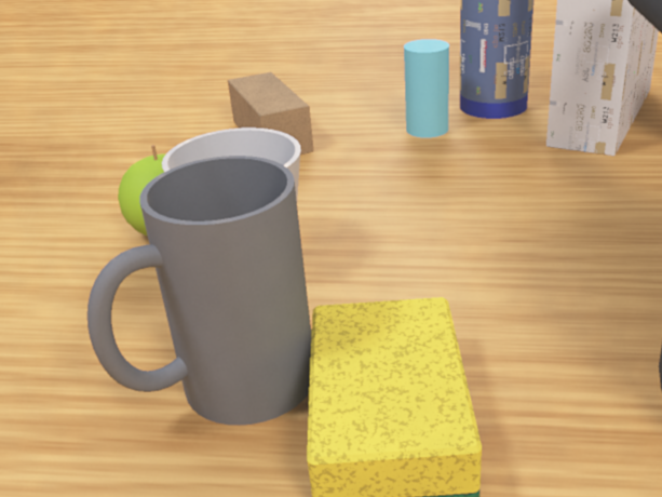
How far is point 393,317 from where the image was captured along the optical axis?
0.379 metres

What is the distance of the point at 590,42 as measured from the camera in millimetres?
561

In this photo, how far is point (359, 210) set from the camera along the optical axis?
549 mm

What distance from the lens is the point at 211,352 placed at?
13.69 inches

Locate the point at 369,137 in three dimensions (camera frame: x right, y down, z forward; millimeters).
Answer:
(34, -97, 662)

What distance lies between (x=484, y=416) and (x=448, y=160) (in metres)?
0.294

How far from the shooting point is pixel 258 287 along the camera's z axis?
333mm

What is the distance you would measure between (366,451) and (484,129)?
1.381 feet

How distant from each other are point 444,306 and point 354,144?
0.296 metres

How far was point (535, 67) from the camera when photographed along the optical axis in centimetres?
79.4

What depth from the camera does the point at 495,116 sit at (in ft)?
2.223

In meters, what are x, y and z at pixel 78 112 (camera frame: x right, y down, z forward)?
(-0.251, -0.135, 0.768)

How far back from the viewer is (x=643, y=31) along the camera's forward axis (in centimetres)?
59.8

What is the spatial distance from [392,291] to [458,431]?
15.7 cm

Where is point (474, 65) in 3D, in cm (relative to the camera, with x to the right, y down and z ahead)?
(12.7, -16.2, 66.3)

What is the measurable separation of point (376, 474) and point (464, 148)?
1.243 ft

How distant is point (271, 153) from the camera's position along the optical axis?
19.16 inches
